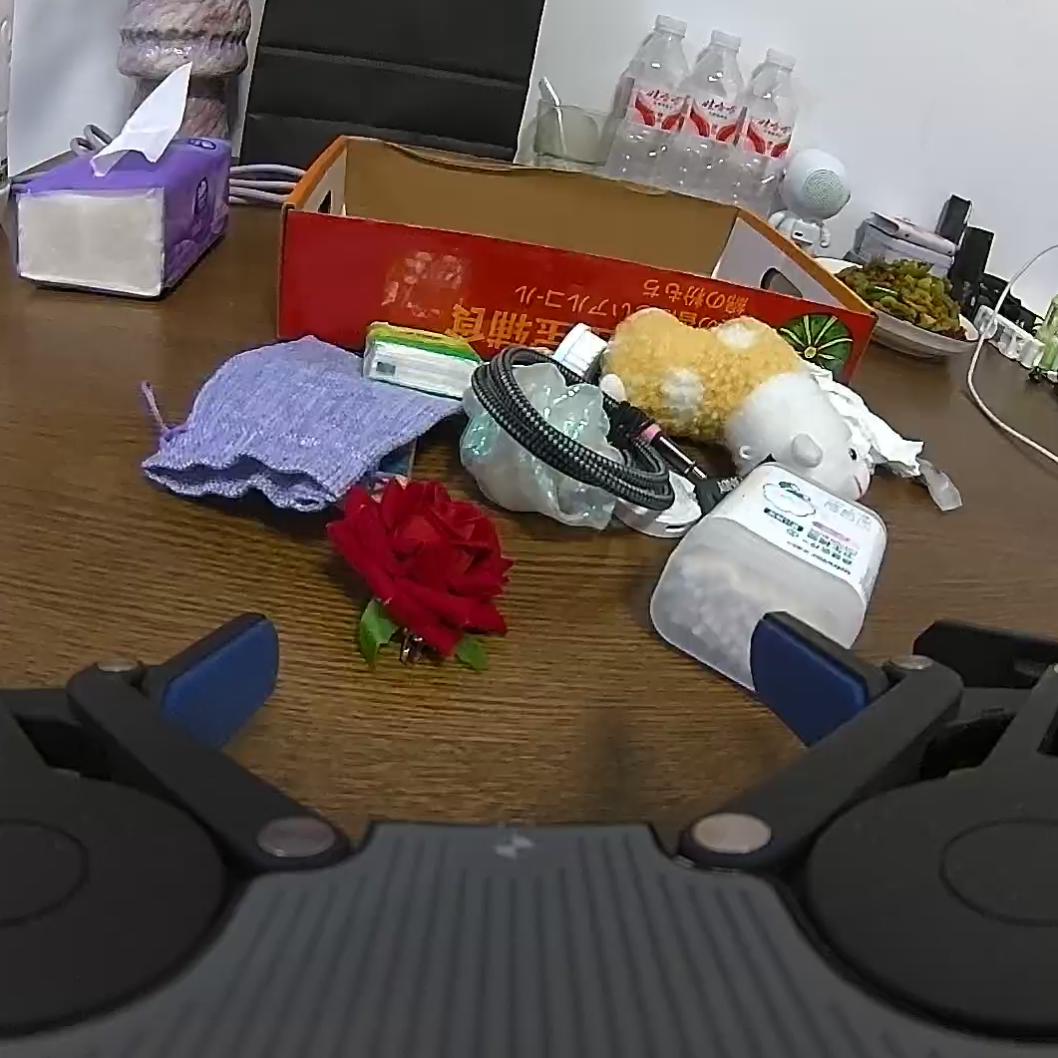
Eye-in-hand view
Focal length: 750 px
Would a gripper entering from the right border of the photo reach the plush toy sooner than one entering from the left border? -> Yes.
After a quarter turn to the left, which edge would the plush toy be closer to, the top or bottom? -> Top.
If the two objects were slid sideways until they lined up along the camera's line of sight, which would be blocked from view, the red rose seen at (428, 552) or the plush toy? -> The plush toy.
With only the camera's flash lighting them and equally reflective surfaces, which should I tell someone will look dimmer, the plush toy or the red rose seen at (428, 552)? -> The plush toy.
